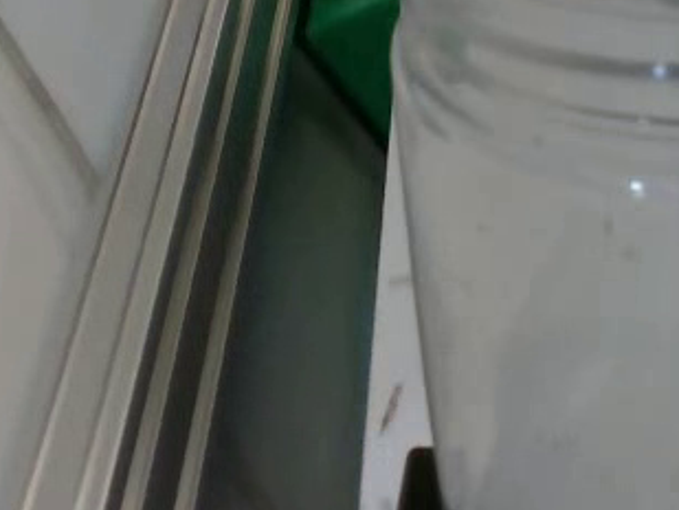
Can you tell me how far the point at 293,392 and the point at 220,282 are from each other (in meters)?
0.138

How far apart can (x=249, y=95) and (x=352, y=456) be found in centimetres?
21.8

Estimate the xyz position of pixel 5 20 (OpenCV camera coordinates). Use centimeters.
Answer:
(-16.8, -11.8, 68.3)

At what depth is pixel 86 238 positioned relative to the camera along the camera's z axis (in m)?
0.653

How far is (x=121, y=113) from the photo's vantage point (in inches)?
28.49

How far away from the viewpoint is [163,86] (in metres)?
0.699

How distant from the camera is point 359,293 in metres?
0.845

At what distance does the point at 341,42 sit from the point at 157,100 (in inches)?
6.85

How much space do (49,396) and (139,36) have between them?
0.880 feet

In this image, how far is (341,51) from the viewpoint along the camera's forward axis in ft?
2.743

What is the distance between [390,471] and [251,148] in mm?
308

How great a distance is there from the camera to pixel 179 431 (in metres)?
0.557

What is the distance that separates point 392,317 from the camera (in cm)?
45.9

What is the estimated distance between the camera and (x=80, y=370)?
57.1 centimetres

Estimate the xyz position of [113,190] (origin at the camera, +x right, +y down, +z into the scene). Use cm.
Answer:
(-11.1, -3.2, 65.6)

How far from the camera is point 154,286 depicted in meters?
0.580

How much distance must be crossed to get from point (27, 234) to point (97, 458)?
0.509 ft

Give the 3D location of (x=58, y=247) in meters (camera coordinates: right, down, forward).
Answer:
(-0.136, -0.004, 0.652)
